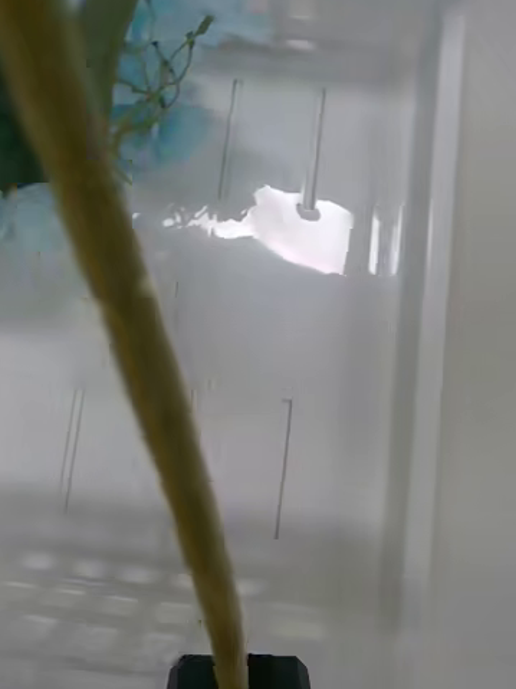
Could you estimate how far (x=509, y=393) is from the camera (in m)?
0.31

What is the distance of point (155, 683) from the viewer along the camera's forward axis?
0.885 ft

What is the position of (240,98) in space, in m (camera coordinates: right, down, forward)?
(-0.010, -0.141, 0.334)

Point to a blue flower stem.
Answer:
[118,317]

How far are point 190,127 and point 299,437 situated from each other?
0.608ft

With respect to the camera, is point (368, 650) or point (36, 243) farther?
point (36, 243)

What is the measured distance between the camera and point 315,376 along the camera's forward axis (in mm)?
298

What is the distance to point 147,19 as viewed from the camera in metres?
0.33

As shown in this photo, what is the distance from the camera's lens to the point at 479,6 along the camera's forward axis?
36.4cm

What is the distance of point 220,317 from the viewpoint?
30.4 cm

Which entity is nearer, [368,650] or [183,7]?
[368,650]

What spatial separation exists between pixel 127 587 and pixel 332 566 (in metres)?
0.10

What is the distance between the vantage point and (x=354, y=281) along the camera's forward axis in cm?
31.1

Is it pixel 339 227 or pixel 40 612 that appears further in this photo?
pixel 339 227

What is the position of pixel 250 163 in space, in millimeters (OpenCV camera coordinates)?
(-4, -101, 325)

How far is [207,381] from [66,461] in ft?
0.27

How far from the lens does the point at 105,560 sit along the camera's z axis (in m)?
0.27

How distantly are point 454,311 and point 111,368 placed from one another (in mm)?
190
